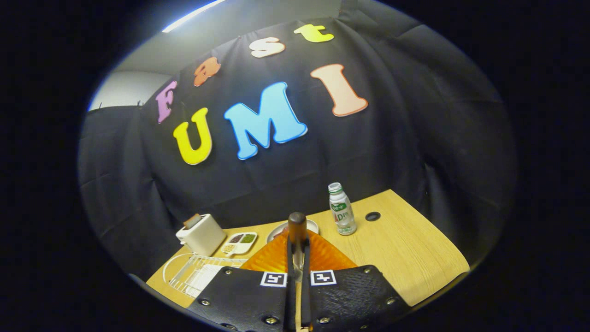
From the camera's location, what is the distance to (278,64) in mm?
553

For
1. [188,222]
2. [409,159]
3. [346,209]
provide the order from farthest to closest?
[409,159]
[188,222]
[346,209]

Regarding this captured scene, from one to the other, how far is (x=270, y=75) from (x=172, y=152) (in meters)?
0.793

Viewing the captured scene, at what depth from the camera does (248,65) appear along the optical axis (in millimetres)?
569

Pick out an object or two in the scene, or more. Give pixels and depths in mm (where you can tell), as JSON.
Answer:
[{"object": "white wire dish rack", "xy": [193, 274]}, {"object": "orange ribbed plate", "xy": [272, 260]}, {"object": "spoon", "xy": [297, 223], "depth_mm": 100}, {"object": "small bottle", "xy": [342, 209], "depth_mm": 376}, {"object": "small compartment tray", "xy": [239, 243], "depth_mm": 537}, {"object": "white toaster", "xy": [201, 234], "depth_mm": 494}]

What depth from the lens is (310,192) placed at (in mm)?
653

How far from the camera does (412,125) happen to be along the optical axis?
1.748ft

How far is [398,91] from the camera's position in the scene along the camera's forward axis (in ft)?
1.648

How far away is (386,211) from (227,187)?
2.373 feet

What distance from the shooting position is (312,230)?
49.5cm

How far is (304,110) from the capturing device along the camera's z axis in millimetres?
586

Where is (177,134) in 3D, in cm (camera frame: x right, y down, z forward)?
(-75.9, -26.8, 68.2)

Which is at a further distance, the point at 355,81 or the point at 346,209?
the point at 355,81

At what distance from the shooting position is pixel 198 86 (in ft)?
2.027

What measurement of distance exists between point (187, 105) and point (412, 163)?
4.250 feet

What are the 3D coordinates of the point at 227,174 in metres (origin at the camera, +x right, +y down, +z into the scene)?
(-0.361, 0.011, 0.698)

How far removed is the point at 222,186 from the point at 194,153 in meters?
0.275

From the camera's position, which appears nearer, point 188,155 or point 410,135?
point 410,135
